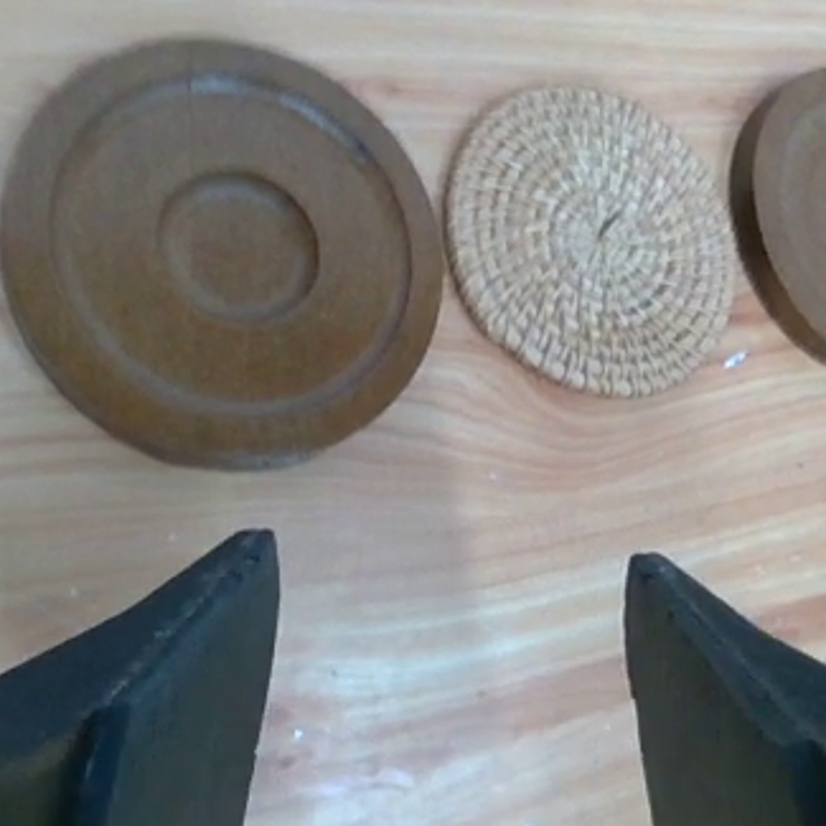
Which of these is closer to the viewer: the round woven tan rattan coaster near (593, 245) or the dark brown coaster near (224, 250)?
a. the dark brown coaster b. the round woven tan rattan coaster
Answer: a
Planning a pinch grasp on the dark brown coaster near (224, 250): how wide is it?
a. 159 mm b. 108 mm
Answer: b
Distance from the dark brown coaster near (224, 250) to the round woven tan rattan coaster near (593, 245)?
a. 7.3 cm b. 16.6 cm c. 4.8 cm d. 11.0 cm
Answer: d
